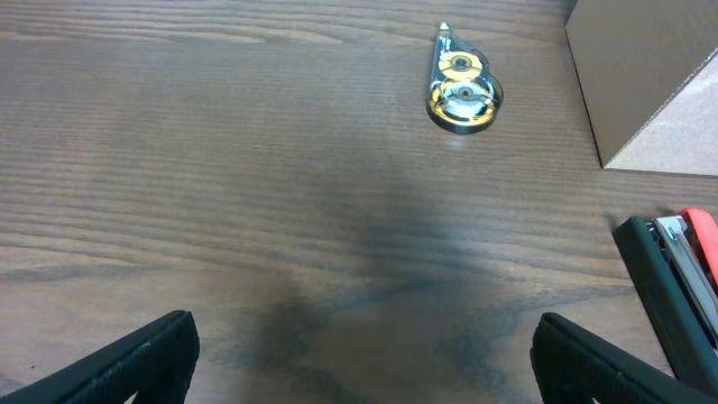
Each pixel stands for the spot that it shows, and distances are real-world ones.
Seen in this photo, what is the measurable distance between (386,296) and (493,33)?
0.220 metres

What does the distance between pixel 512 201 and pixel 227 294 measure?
16.2 cm

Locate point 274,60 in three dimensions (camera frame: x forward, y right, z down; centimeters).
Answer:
(26.7, -6.5, -10.5)

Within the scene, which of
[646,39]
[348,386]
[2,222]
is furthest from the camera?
[2,222]

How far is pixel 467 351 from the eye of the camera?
0.168 m

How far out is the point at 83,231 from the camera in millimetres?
202

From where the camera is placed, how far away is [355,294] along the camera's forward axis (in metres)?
0.182

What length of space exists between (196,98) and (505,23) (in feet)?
0.783

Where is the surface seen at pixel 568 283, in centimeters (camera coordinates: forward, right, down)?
(18.3, 10.4, 4.1)

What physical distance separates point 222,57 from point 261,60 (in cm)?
3.0

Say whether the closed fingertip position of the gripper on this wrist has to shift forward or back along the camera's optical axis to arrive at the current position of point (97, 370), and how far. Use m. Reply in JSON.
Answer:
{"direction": "back", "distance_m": 0.032}

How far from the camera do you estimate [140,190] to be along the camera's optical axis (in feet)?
0.704

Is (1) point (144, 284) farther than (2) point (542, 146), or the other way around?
(2) point (542, 146)

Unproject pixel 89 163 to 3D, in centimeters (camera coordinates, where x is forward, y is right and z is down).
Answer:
(22.5, -17.1, -2.4)

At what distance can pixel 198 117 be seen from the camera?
241 mm

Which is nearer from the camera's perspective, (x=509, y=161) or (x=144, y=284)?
(x=144, y=284)

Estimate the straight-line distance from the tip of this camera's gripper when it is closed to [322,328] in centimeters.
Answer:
8.6

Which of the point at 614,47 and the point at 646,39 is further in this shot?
the point at 614,47

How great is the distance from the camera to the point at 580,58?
0.817ft

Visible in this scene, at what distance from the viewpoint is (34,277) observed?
0.621 feet

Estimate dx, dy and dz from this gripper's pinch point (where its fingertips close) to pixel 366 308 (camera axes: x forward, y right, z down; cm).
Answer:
(8.3, 0.3, 1.8)

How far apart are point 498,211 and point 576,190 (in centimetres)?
4.9

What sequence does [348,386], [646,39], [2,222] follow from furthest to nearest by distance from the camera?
[2,222] → [646,39] → [348,386]

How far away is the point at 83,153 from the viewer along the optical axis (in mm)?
229

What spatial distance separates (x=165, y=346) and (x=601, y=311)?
187mm

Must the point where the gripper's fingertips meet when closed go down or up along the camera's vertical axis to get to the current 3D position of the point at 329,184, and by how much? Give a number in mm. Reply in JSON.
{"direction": "up", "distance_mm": 44}

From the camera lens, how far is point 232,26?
0.288 m
